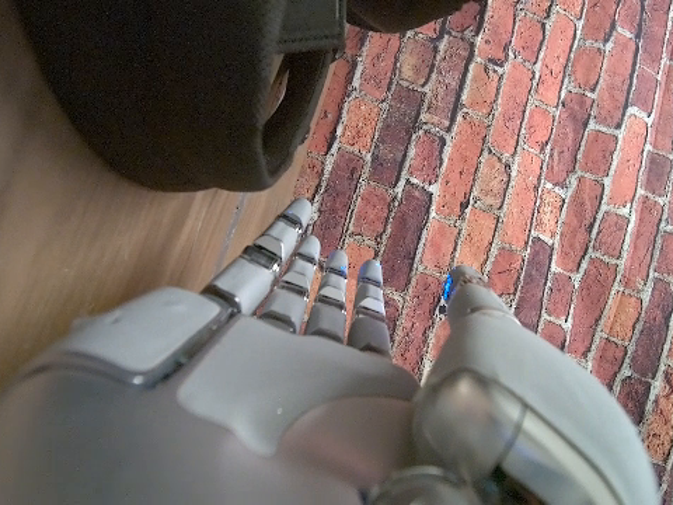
Give the depth of the surface at <530, 321> relative to the camera. Report lengths in inches. A rough figure will do. Number only.
23
Give the depth of the surface at <393, 331> relative to the camera. Report lengths in inches. A rough figure will do. Number only.
23
Give the depth of the surface at <400, 167> relative to the camera. Report lengths in inches. A rough figure will do. Number only.
23
Give the depth of the surface at <384, 272> relative to the camera. Report lengths in inches. A rough figure will do. Number only.
23
